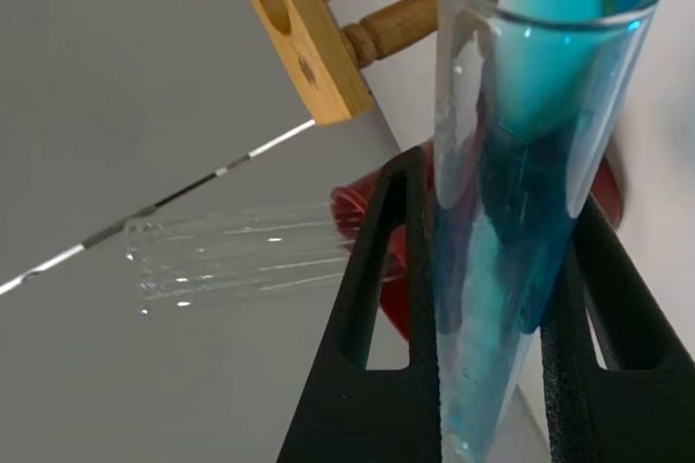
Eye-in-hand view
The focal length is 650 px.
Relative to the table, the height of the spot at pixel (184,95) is ten centimetres.
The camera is fourteen centimetres above the table.
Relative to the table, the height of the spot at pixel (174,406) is twenty centimetres.
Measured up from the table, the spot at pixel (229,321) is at fifteen centimetres.
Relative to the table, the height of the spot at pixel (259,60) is five centimetres.
